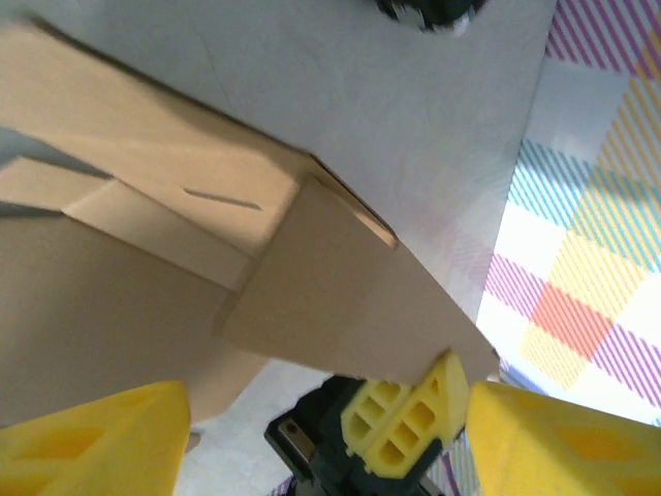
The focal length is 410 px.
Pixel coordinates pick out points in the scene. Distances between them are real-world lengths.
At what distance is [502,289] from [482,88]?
0.339 meters

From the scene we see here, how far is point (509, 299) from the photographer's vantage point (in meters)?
0.597

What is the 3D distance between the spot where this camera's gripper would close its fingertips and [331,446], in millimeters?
119

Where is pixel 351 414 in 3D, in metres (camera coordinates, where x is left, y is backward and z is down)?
(-0.013, -0.194, 0.079)

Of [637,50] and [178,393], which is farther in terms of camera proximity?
[637,50]

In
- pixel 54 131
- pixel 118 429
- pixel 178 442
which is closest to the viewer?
pixel 118 429

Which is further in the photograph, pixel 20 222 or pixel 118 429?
pixel 20 222

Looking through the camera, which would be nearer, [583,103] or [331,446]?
[331,446]

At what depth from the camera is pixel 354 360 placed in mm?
137

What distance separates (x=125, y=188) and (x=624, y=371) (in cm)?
58.1

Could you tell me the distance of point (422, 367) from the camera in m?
0.177

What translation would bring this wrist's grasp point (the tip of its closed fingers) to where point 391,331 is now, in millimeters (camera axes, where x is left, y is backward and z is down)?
(-24, -54, -5)

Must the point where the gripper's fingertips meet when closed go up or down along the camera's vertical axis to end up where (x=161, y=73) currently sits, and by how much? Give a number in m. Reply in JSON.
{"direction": "up", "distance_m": 0.121}

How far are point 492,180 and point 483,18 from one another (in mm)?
190

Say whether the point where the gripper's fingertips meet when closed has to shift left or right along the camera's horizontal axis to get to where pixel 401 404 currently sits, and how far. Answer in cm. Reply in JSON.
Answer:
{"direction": "right", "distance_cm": 3.4}

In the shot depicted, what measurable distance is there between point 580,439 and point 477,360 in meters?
0.167

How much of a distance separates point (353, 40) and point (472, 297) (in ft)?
1.543

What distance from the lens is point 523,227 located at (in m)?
0.512

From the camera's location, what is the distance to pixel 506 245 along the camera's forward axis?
0.549 meters

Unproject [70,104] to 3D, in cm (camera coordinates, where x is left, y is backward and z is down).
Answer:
(11.2, -17.7, -6.4)

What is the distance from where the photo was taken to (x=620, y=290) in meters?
0.445

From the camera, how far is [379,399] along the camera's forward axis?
19.0cm

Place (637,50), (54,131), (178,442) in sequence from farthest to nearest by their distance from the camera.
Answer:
(637,50), (54,131), (178,442)

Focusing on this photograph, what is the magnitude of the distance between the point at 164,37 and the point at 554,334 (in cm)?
58.3

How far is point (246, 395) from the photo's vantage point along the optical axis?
0.392 metres

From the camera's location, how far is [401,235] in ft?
1.324

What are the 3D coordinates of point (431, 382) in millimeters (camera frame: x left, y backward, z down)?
(-48, -182, 60)
